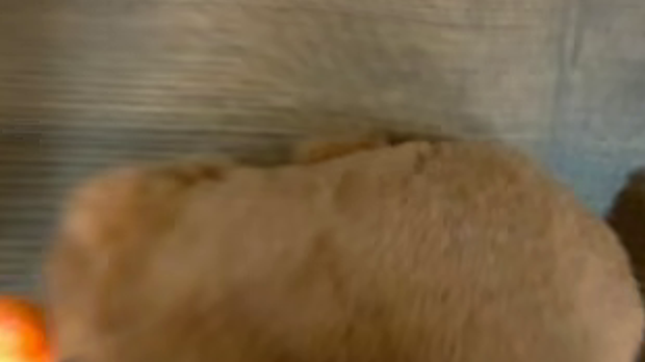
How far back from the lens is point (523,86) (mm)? Approximately 167 millimetres.
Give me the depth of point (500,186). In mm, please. Point (500,186) sits about 155 millimetres away.
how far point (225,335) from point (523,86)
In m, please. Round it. That's roughly 0.09 metres.
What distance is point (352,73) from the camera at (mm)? It's 163 millimetres away.
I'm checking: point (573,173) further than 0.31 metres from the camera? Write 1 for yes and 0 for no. 0
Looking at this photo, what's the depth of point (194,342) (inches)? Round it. Approximately 6 inches.
